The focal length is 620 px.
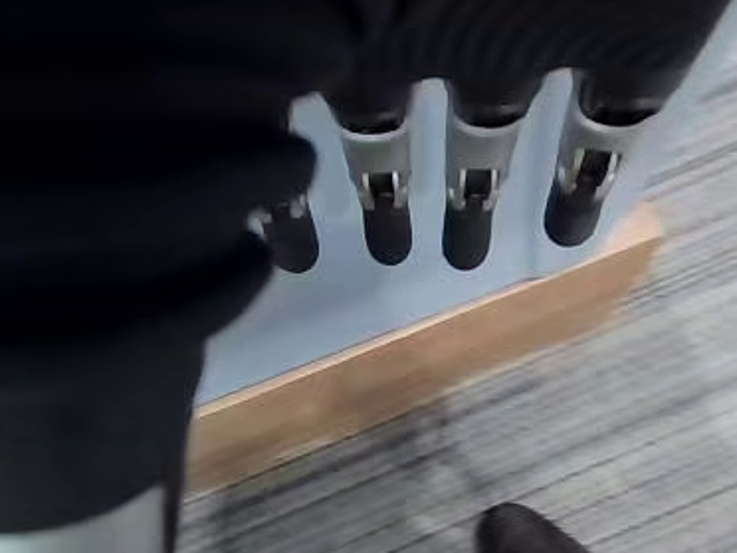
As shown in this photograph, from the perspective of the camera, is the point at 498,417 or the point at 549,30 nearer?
the point at 549,30

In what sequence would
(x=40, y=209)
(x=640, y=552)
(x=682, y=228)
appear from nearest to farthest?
1. (x=40, y=209)
2. (x=640, y=552)
3. (x=682, y=228)

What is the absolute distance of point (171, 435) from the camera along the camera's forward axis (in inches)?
3.07

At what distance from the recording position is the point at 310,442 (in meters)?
0.612

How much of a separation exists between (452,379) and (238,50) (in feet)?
1.921

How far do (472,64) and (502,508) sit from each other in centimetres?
56.3

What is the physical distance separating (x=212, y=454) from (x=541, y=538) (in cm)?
30.4

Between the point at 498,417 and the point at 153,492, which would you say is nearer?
the point at 153,492

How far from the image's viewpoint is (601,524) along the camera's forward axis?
582 millimetres

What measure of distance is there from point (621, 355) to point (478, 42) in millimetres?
633

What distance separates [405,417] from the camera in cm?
63.8

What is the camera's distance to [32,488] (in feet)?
0.235

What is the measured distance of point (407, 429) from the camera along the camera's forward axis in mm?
633

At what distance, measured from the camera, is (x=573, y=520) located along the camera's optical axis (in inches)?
23.00

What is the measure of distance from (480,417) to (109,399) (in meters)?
0.598

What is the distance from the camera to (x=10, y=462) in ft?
0.224

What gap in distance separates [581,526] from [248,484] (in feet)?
1.087

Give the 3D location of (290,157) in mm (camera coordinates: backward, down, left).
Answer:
(-66, -12, 8)

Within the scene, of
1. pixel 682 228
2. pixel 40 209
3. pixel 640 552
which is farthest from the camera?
pixel 682 228

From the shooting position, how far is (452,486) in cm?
60.4

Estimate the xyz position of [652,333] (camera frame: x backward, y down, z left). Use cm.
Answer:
(-65.5, 6.1, -30.0)

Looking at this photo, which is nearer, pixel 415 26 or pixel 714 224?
pixel 415 26

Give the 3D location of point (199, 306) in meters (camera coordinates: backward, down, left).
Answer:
(-0.066, 0.003, 0.018)
